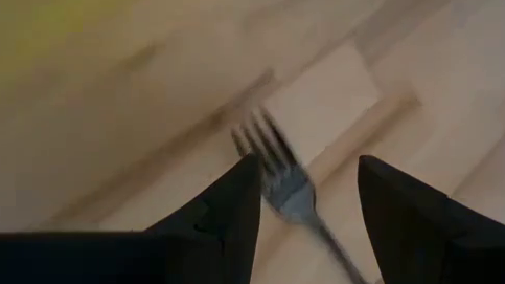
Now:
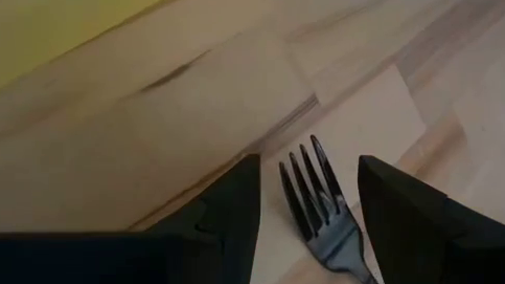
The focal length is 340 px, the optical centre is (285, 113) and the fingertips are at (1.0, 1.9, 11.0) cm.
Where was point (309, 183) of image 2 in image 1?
[262, 145]
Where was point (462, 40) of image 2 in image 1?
[425, 11]
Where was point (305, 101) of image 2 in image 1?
[261, 76]
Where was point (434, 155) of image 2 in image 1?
[386, 121]
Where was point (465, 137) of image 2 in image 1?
[421, 106]
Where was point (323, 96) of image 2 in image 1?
[279, 72]
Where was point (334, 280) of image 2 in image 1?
[288, 227]
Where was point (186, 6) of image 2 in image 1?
out of view
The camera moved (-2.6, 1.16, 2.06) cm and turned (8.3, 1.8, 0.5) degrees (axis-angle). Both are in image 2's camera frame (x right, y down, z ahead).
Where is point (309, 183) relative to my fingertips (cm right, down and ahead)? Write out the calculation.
In image 1: (262, 145)
Lens distortion: small
Without the rotation = (262, 145) rotated by (-8.3, -1.8, -0.5) degrees = (251, 196)
Shift in x = 251 − 309 = -58 px
Pixels from centre = 251 − 285 = -34 px
Depth = (focal length × move right − pixels from centre × move ahead) / shift = (340 × (-2.6) − (-34) × 2.06) / (-58) = (-884 − (-70.04)) / (-58) = -813.96 / (-58) = 14.0 cm
Right of the camera = (x − centre x) × depth / focal length = (309 − 285) × 14.0 / 340 = 1.0 cm
Down from the camera = (y − centre y) × depth / focal length = (183 − 113) × 14.0 / 340 = 2.9 cm
From the fingertips = (right, down, depth) − fingertips = (1.0, 2.9, 14.0) − (1.0, 1.9, 11.0) = (0.0, 1.0, 3.0) cm
Between the fingers? no
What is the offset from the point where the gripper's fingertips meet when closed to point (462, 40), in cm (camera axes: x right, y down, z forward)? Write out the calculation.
In image 1: (425, 11)
Lens distortion: small
Without the rotation = (425, 11) rotated by (-8.3, -1.8, -0.5) degrees = (408, 63)
Shift in x = 408 − 462 = -54 px
Pixels from centre = 408 − 285 = 123 px
Depth = (focal length × move right − pixels from centre × move ahead) / shift = (340 × (-2.6) − 123 × 2.06) / (-54) = (-884 − 253.38) / (-54) = -1137.38 / (-54) = 21.1 cm
Right of the camera = (x − centre x) × depth / focal length = (462 − 285) × 21.1 / 340 = 11.0 cm
Down from the camera = (y − centre y) × depth / focal length = (40 − 113) × 21.1 / 340 = -4.5 cm
From the fingertips = (right, down, depth) − fingertips = (11.0, -4.5, 21.1) − (1.0, 1.9, 11.0) = (10.0, -6.4, 10.1) cm
Between the fingers? no
